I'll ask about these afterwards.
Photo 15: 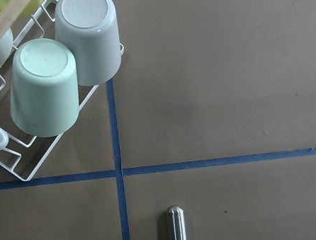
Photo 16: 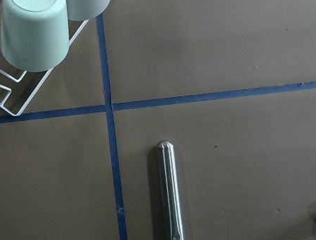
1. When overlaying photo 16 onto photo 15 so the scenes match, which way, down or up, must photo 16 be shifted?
Down
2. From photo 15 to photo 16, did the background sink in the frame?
No
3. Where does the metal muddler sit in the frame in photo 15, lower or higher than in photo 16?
Lower
